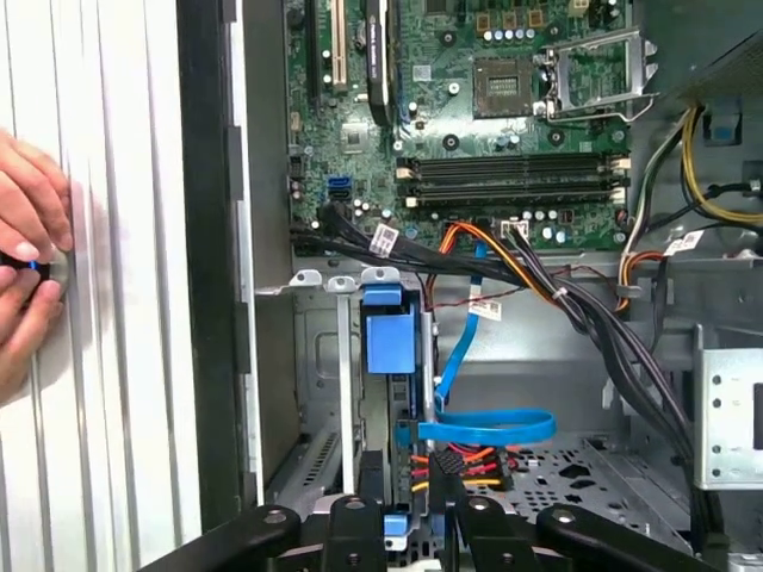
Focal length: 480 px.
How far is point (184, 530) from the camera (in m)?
0.40
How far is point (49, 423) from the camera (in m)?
0.40
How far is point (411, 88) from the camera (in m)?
0.35
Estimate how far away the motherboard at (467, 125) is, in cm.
34.7
